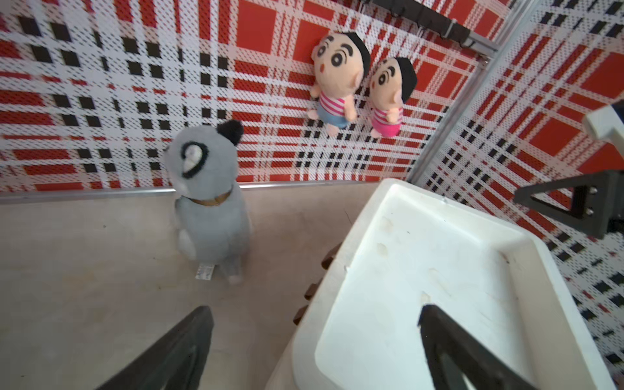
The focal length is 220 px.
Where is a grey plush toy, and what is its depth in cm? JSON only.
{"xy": [200, 153], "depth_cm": 30.0}
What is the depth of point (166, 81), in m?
0.417
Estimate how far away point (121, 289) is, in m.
0.350
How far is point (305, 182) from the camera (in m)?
0.712
